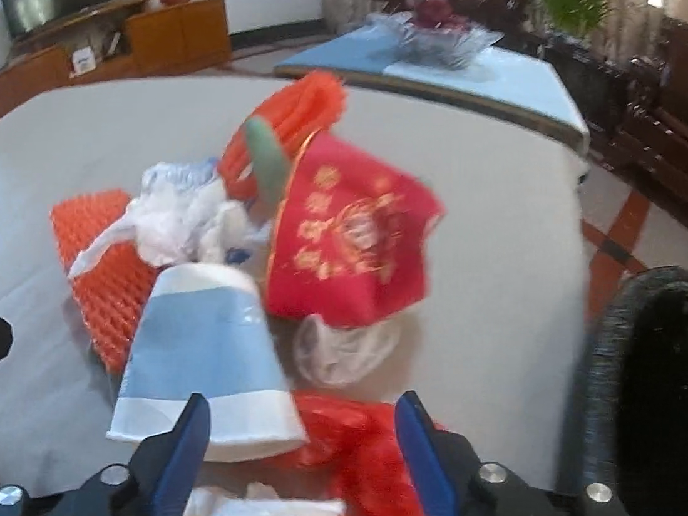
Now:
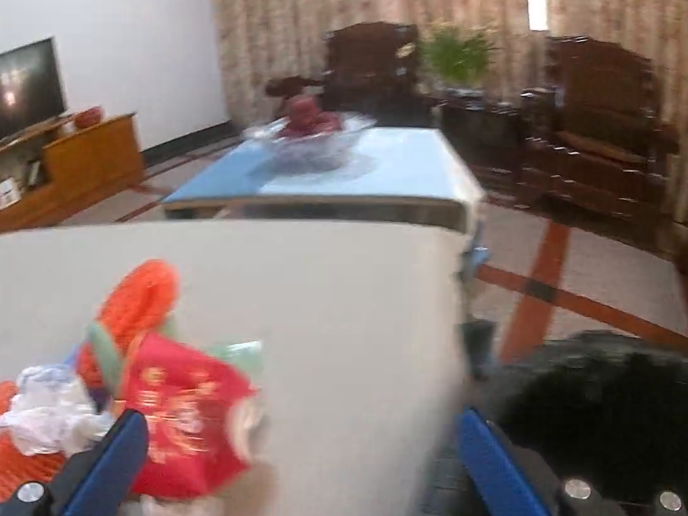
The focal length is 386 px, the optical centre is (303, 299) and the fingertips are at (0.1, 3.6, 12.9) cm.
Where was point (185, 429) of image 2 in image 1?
[356, 243]
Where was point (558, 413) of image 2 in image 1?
[662, 349]
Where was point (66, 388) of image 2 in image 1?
[200, 192]
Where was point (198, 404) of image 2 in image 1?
[374, 215]
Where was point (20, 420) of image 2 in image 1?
[145, 220]
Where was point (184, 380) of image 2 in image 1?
[361, 187]
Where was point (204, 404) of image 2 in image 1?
[381, 216]
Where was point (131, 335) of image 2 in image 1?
[294, 138]
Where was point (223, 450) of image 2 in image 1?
[402, 270]
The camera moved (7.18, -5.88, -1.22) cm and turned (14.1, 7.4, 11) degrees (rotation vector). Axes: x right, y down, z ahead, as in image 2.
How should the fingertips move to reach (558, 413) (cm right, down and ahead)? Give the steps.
Same point in image 1: (662, 349)
Lens distortion: too large to triangulate
Depth by eye ≈ 24.3 cm
Right of the camera ≈ 20.0 cm
Down from the camera ≈ 8.9 cm
Offset = (right, down, depth) - fingertips = (20.0, 8.9, 24.3) - (0.1, 3.6, 12.9) = (19.9, 5.3, 11.4) cm
Between the fingers? no
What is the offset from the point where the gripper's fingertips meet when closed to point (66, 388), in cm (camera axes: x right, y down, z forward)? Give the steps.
Same point in image 1: (200, 192)
Lens distortion: too large to triangulate
Depth by eye ≈ 22.3 cm
Right of the camera ≈ -16.2 cm
Down from the camera ≈ 6.1 cm
Offset = (right, down, depth) - fingertips = (-16.2, 6.1, 22.3) - (0.1, 3.6, 12.9) = (-16.3, 2.5, 9.4) cm
Between the fingers? no
